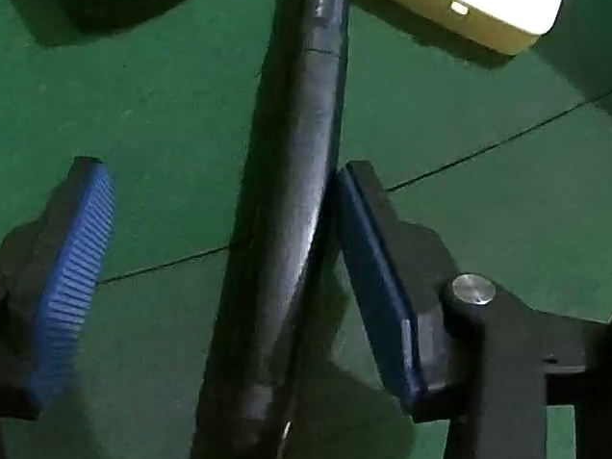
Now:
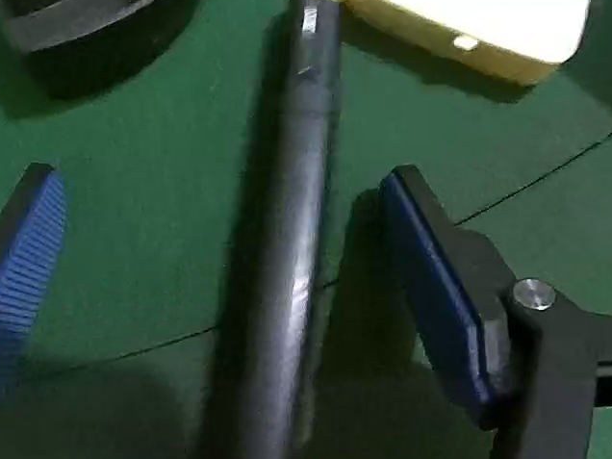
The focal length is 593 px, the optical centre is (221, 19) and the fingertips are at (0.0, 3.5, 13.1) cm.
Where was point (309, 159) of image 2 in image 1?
[325, 92]
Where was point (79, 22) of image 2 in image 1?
out of view
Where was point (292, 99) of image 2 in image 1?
[307, 41]
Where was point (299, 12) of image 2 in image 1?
out of view
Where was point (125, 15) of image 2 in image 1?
out of view
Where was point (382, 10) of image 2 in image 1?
out of view
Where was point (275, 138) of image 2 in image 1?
[290, 76]
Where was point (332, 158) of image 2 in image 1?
[342, 97]
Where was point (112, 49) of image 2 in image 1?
out of view
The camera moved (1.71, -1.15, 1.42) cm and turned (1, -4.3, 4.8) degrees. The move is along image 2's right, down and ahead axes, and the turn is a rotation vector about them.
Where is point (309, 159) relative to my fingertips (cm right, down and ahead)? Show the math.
In image 1: (325, 92)
Lens distortion: small
Corrected for the turn = (325, 92) rotated by (-1, 4.3, -4.8) degrees = (378, 93)
Parallax in x = 378 − 309 = 69 px
Pixels from centre = 378 − 221 = 157 px
Depth = (focal length × move right − pixels from centre × move ahead) / parallax = (593 × 1.71 − 157 × 1.42) / 69 = (1014.03 − 222.94) / 69 = 791.09 / 69 = 11.5 cm
Right of the camera = (x − centre x) × depth / focal length = (309 − 221) × 11.5 / 593 = 1.7 cm
Down from the camera = (y − centre y) × depth / focal length = (159 − 19) × 11.5 / 593 = 2.7 cm
From the fingertips = (right, down, depth) − fingertips = (1.7, 2.7, 11.5) − (0.0, 3.5, 13.1) = (1.7, -0.8, -1.6) cm
Would the fingertips close on that exact spot? maybe
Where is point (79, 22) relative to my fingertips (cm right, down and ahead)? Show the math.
In image 1: out of view, so can't triangulate
Depth ≈ 12.4 cm
Right of the camera = (x − centre x) × depth / focal length = (79 − 221) × 12.4 / 593 = -3.0 cm
Down from the camera = (y − centre y) × depth / focal length = (22 − 19) × 12.4 / 593 = 0.1 cm
From the fingertips = (right, down, depth) − fingertips = (-3.0, 0.1, 12.4) − (0.0, 3.5, 13.1) = (-3.0, -3.4, -0.7) cm
Would the fingertips close on that exact spot? no
